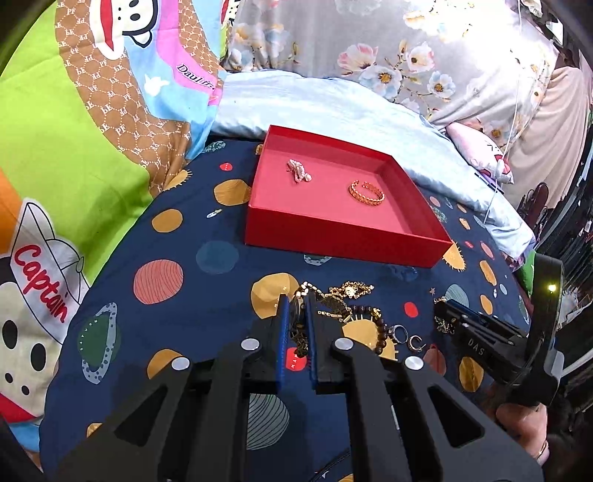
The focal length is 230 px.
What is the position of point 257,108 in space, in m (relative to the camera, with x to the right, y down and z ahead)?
(-0.087, -0.291, 0.434)

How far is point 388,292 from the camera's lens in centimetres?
22.7

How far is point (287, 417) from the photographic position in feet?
0.409

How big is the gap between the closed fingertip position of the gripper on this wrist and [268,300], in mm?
61

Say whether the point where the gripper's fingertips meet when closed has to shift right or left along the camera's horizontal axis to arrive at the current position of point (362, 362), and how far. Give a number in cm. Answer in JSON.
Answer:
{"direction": "right", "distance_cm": 2.1}

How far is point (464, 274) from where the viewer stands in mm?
280

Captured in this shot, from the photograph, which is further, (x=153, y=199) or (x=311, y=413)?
(x=153, y=199)

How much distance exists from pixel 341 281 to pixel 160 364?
17.9 cm

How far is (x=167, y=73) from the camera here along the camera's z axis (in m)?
0.306

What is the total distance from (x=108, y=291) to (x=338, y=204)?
11.73 inches

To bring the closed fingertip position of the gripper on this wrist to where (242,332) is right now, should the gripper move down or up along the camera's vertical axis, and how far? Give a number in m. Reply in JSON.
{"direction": "down", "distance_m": 0.036}

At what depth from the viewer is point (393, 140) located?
21.74 inches

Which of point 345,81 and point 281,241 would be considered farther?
point 345,81

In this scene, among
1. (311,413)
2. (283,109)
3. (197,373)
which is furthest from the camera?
(283,109)

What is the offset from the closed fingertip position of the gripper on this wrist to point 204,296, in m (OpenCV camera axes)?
(-0.077, 0.012, 0.045)

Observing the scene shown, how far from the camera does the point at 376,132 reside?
0.544 meters

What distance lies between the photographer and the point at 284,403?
0.433 ft

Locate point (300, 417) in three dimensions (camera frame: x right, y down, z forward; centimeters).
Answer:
(0.3, 12.5, 12.6)

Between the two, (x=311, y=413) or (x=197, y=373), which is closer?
(x=197, y=373)

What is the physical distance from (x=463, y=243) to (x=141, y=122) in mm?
577

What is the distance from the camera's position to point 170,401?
4.3cm

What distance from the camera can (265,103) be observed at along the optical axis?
0.466 m

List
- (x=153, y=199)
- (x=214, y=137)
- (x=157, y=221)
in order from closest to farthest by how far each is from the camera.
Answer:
(x=157, y=221) → (x=153, y=199) → (x=214, y=137)

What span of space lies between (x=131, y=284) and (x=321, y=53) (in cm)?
117.9

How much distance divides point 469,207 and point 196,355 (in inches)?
26.03

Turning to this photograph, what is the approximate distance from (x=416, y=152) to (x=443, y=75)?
78.0 centimetres

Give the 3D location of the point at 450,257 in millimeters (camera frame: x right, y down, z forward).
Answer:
(242, 26, 299)
